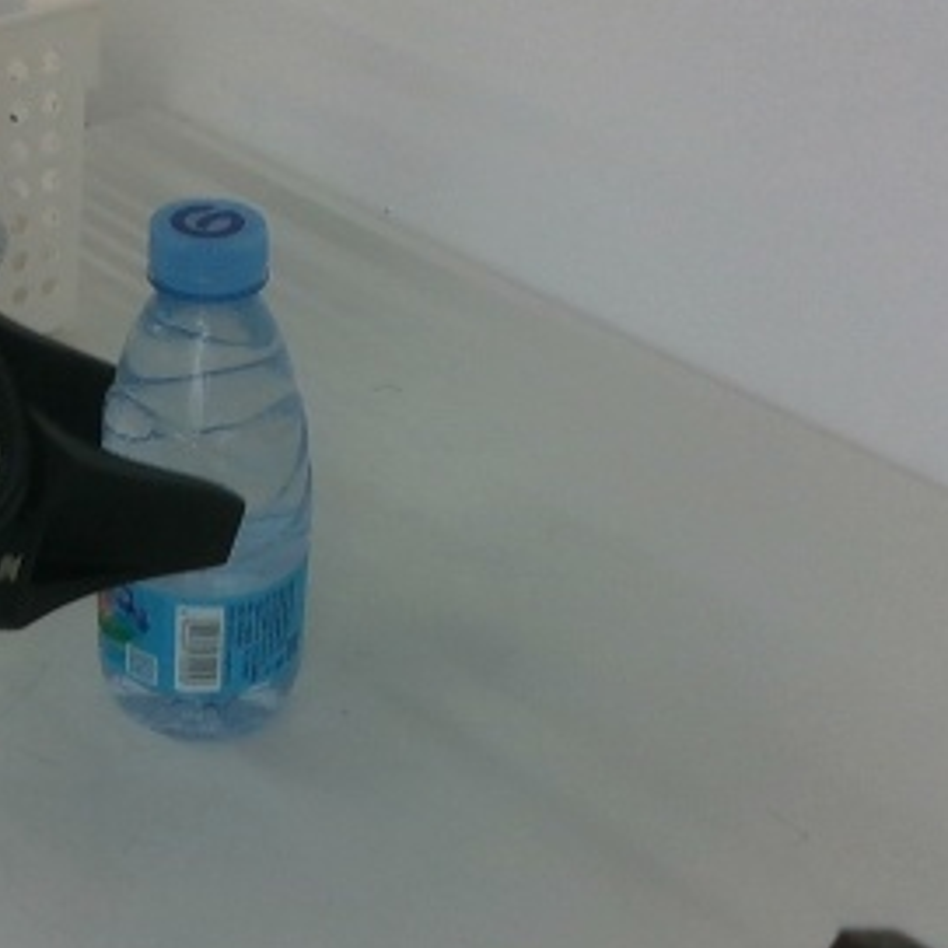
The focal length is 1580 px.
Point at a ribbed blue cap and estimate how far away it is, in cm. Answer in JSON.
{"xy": [211, 232], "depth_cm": 40.7}
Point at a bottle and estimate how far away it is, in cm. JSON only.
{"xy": [204, 400], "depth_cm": 42.4}
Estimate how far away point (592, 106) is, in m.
0.70
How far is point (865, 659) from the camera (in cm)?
55.4
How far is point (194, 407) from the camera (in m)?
0.42
